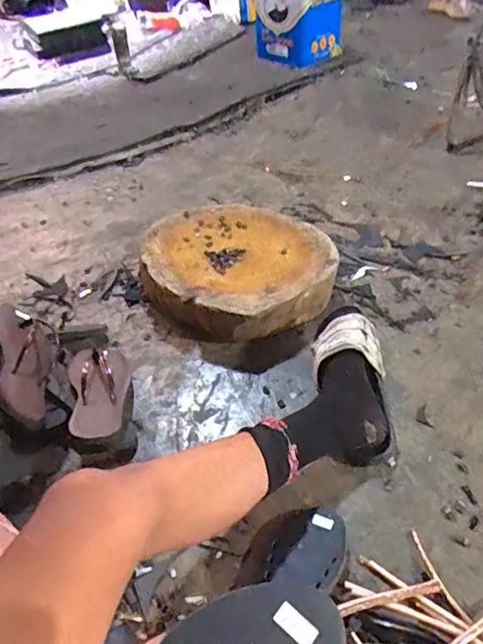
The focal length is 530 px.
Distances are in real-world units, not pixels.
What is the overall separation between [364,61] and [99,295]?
4.658 ft

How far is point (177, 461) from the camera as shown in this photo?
0.55 meters

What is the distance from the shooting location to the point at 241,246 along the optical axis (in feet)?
3.35

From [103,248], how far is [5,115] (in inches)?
24.35

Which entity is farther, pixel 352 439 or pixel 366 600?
pixel 352 439

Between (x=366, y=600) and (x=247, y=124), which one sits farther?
(x=247, y=124)

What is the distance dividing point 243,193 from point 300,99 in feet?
1.73

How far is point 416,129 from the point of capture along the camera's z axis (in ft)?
4.88

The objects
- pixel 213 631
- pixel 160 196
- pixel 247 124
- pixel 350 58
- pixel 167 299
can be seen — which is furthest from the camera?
pixel 350 58

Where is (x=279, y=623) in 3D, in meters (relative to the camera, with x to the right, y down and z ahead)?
(0.021, 0.168, 0.291)

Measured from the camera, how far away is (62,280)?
1.02 m

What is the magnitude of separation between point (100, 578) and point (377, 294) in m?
0.73

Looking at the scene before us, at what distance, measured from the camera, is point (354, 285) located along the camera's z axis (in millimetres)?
1035

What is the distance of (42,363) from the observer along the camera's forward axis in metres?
0.74

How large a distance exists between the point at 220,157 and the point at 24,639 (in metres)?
1.18

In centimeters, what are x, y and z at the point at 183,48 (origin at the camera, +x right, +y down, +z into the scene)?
(-24.1, -113.8, 223.1)

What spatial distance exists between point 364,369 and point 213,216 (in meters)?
0.48

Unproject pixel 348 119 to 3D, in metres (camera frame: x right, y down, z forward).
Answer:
(0.323, -0.611, 1.606)

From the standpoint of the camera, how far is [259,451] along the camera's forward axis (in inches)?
24.42

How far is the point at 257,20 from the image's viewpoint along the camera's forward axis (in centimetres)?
204.0

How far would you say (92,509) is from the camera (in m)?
0.47

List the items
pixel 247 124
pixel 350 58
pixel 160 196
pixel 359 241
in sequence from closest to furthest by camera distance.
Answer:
pixel 359 241 → pixel 160 196 → pixel 247 124 → pixel 350 58
